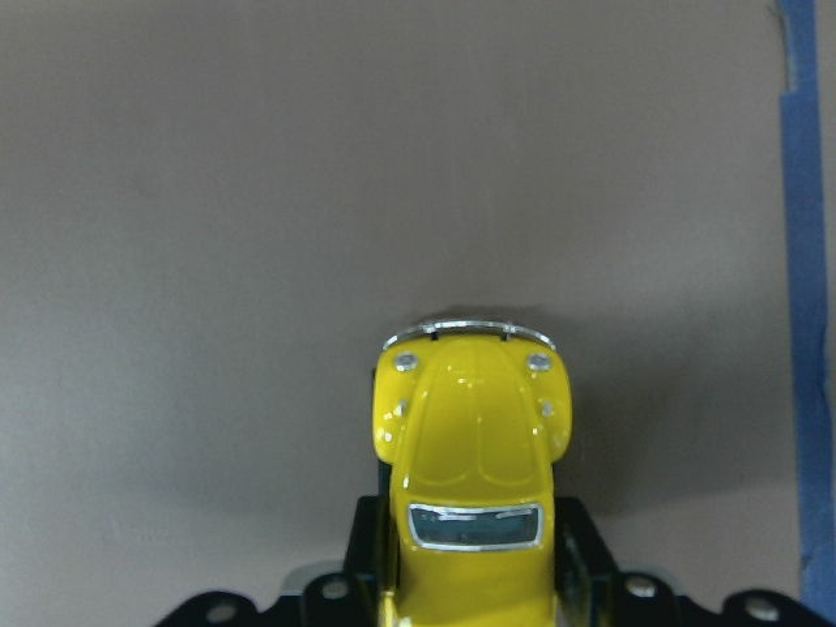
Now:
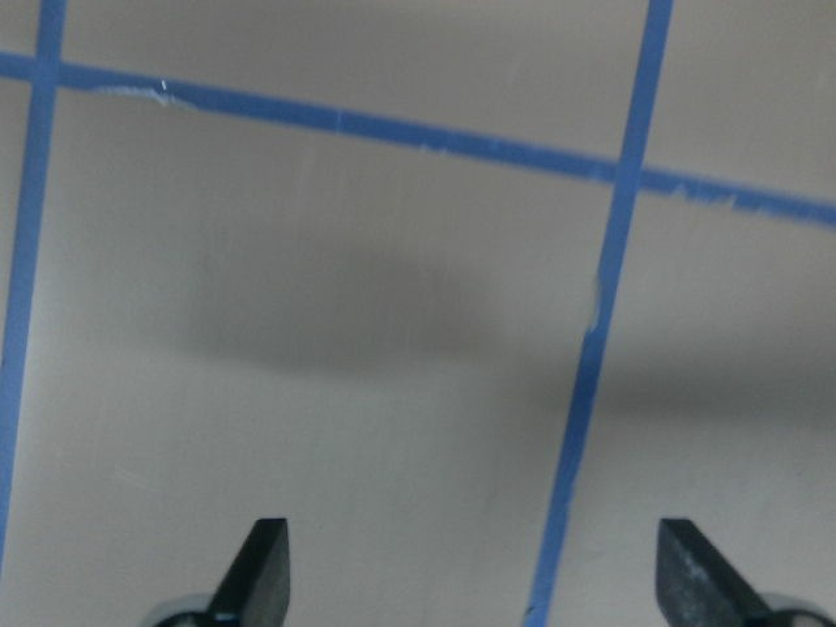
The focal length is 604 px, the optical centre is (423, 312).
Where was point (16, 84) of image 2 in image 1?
out of view
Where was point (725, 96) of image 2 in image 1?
out of view
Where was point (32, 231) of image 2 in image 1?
out of view
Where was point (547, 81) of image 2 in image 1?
out of view
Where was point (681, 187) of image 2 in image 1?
out of view
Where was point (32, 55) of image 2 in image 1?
out of view
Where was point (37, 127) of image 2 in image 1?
out of view
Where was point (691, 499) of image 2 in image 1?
out of view
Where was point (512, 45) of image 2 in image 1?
out of view
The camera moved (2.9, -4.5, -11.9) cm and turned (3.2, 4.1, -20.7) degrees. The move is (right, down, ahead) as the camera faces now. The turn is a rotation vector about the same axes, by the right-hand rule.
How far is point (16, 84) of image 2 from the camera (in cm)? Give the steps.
Match in image 1: out of view, so can't triangulate
Depth by eye ~ 25.4 cm
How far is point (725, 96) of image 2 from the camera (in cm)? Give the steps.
Match in image 1: out of view, so can't triangulate
Depth by eye ~ 26.8 cm
